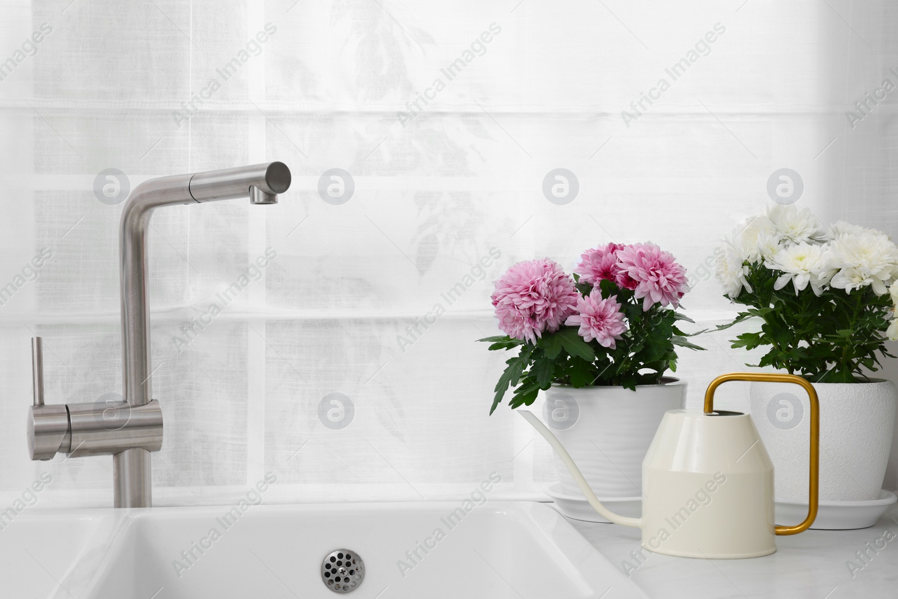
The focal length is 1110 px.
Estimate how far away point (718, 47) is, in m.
1.253
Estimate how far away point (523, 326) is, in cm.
106.1
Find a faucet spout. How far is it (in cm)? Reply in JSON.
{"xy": [137, 293], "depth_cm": 109.8}
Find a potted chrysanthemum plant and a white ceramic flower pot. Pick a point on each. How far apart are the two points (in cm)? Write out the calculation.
Potted chrysanthemum plant: pixel (595, 355), depth: about 107.4 cm
White ceramic flower pot: pixel (608, 432), depth: about 107.4 cm
Offset across the image: about 7.6 cm
Depth offset = 107.4 - 107.4 = 0.0 cm
Distance = sqrt(offset across the image^2 + depth offset^2) = sqrt(7.6^2 + 0.0^2) = 7.6 cm
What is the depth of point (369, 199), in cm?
123.4
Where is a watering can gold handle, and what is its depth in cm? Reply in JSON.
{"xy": [812, 432], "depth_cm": 98.2}
